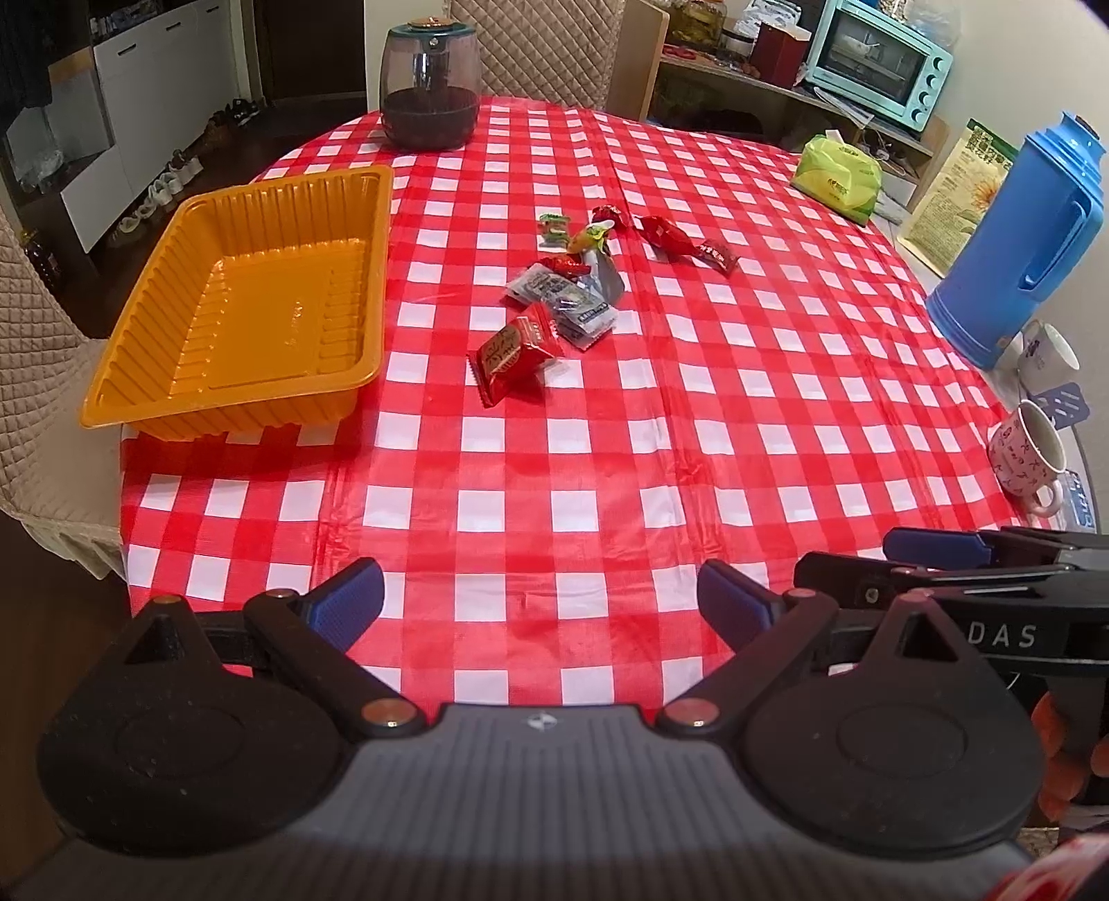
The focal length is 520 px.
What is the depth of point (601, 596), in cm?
28.5
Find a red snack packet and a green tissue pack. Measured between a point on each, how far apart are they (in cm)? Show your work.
Red snack packet: pixel (525, 342), depth: about 33.5 cm
Green tissue pack: pixel (833, 173), depth: about 60.2 cm
Offset across the image: about 55.2 cm
Depth offset = 60.2 - 33.5 = 26.7 cm
Distance = sqrt(offset across the image^2 + depth offset^2) = sqrt(55.2^2 + 26.7^2) = 61.3 cm
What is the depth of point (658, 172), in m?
0.60
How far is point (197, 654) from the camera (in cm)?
6.4
